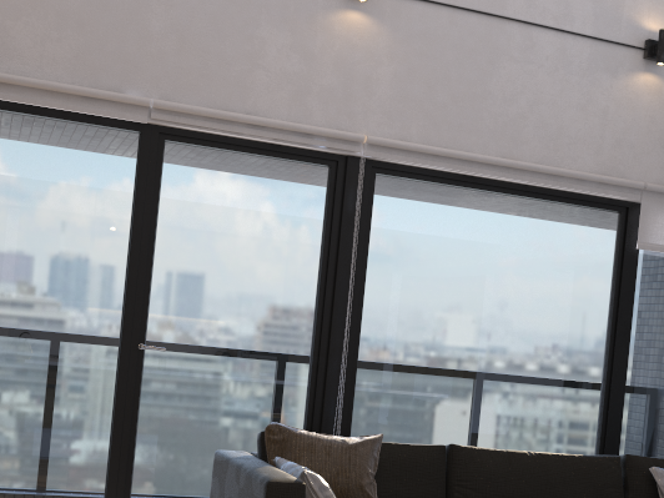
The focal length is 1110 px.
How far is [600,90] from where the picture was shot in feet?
19.6

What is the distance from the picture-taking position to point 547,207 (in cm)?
594

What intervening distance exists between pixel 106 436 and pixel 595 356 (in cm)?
265

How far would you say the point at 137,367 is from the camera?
523 cm

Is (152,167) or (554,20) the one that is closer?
(152,167)

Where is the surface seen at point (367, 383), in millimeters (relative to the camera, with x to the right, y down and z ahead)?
(180, 684, 5584)

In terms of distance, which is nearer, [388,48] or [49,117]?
[49,117]

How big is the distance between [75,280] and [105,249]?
0.20 m

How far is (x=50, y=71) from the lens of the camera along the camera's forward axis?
5.13 m

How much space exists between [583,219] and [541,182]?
0.37 meters

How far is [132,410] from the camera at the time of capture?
17.1 feet

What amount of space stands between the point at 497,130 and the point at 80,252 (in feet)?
7.20

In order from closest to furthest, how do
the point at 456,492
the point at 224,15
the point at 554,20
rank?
the point at 456,492 < the point at 224,15 < the point at 554,20

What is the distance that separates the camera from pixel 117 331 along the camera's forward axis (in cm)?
522

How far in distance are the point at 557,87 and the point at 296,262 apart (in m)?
1.69

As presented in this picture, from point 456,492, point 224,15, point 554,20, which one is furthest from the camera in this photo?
point 554,20

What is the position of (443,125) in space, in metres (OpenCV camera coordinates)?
(0.57, -0.62, 5.69)

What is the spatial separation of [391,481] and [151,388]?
4.02 feet

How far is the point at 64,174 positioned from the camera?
519 cm

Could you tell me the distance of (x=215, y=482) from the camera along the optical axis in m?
4.90

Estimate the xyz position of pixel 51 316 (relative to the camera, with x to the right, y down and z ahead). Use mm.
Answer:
(-1279, 312, 5131)

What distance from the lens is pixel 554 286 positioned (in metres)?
5.93

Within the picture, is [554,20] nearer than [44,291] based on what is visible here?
No
